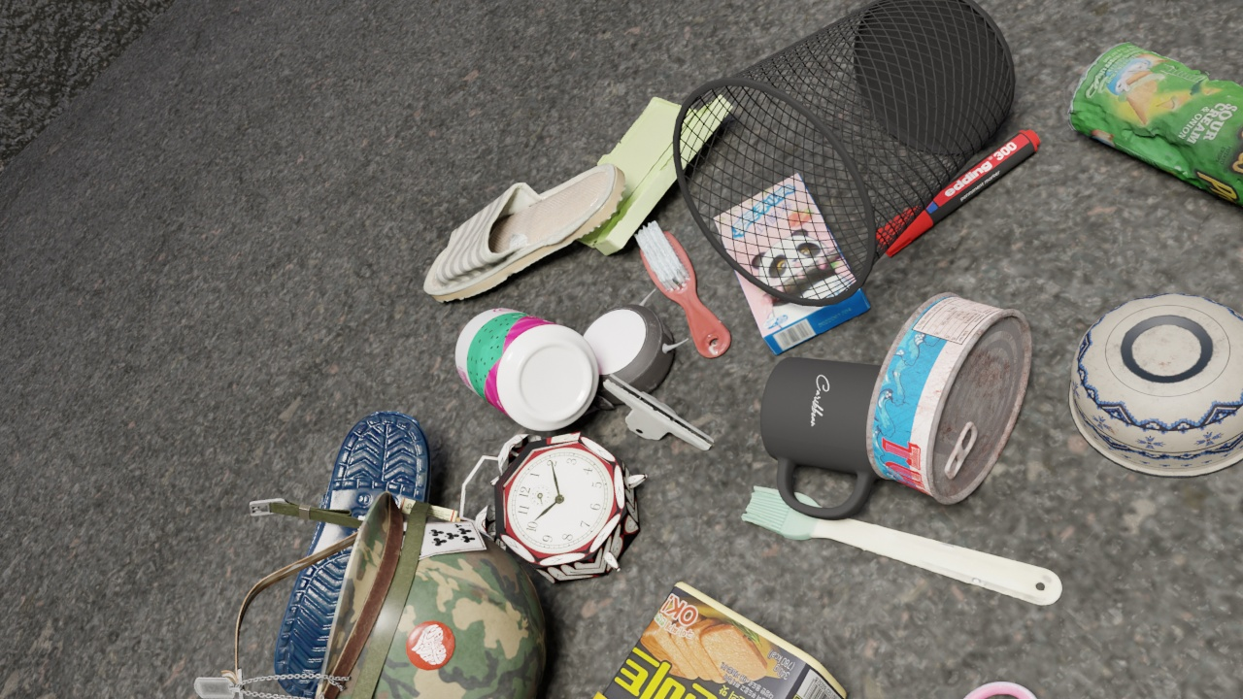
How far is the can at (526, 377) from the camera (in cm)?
78.9
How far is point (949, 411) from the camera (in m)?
0.55
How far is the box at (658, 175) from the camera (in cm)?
91.1
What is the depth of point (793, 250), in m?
0.75
